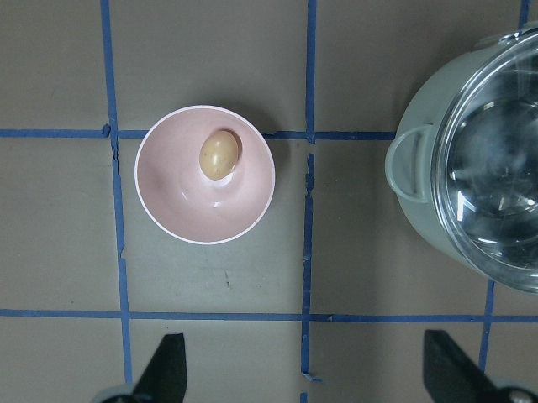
How far are you from the pot located at (416, 167)? Measure from the fingertips. Give it in m. Just the number.
=> 0.248
How far are you from the egg located at (218, 154)? Measure from the fingertips. Give it in m. Just the number.
=> 0.309
